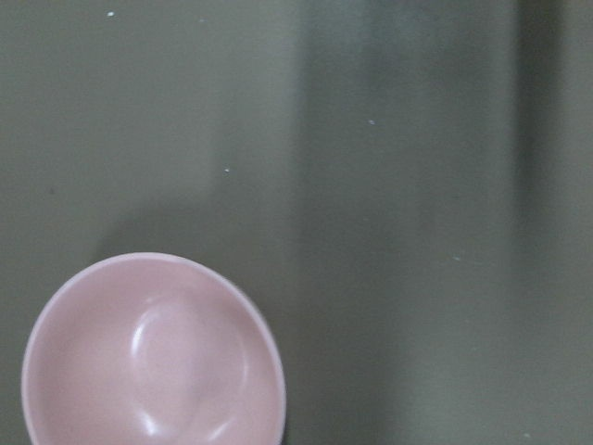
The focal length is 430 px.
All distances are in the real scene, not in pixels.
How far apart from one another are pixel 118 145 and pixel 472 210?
22.0 centimetres

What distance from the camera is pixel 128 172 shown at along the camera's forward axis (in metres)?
0.272

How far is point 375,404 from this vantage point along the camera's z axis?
246mm

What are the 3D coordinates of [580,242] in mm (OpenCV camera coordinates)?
(155, 12, 234)

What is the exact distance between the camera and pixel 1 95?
28.6 cm

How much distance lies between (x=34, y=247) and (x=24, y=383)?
0.308 feet

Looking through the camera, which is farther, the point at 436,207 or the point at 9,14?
the point at 9,14

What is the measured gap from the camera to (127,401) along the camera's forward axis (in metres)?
0.253

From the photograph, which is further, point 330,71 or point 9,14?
point 9,14

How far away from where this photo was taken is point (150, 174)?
0.885 ft

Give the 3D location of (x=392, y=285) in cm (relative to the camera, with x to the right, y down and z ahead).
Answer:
(5.5, 3.7, 24.7)

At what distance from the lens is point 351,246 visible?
0.824ft

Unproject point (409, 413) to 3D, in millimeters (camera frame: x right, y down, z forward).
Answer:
(63, 109, 243)

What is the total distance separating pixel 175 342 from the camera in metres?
0.257

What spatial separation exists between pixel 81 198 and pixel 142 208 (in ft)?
0.139

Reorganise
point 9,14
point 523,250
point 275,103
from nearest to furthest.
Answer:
1. point 523,250
2. point 275,103
3. point 9,14

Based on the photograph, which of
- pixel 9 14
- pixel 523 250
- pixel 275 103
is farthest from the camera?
pixel 9 14

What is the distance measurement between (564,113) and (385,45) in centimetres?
10.7

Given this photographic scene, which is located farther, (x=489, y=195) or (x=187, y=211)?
(x=187, y=211)

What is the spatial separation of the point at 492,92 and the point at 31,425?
30.6 centimetres

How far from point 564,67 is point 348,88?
0.120 meters

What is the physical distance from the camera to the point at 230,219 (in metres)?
0.262

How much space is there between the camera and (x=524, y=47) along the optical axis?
24.1 cm
